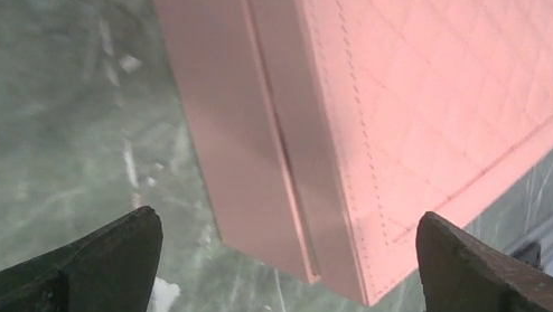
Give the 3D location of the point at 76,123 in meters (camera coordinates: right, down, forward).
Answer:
(-0.091, -0.015, 0.227)

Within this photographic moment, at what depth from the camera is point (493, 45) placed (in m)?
0.242

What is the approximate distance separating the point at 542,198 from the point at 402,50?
0.484 meters

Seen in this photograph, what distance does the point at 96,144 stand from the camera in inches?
9.22

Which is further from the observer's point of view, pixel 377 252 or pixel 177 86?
pixel 177 86

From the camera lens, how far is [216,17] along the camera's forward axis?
0.657 feet

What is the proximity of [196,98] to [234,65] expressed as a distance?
0.045 m

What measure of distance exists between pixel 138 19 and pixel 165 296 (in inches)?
5.76

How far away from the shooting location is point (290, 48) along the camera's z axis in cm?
17.6

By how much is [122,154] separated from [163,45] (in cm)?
5.9

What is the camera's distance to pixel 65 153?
0.226 m

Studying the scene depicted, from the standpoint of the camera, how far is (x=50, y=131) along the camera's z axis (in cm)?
22.1

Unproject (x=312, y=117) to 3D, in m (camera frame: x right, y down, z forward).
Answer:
(0.014, -0.014, 0.182)

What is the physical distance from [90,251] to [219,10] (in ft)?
0.399

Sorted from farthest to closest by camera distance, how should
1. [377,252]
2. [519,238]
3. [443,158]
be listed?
[519,238] > [443,158] > [377,252]

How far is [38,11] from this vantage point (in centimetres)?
21.2

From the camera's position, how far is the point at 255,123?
0.210 m

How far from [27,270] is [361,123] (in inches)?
4.96

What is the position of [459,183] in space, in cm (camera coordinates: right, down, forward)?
(9.0, 1.4, 23.2)

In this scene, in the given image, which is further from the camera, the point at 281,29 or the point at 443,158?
the point at 443,158

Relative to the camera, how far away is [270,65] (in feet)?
0.618

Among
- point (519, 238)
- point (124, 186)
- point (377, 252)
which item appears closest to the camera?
point (377, 252)

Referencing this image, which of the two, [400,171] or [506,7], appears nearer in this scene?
[400,171]
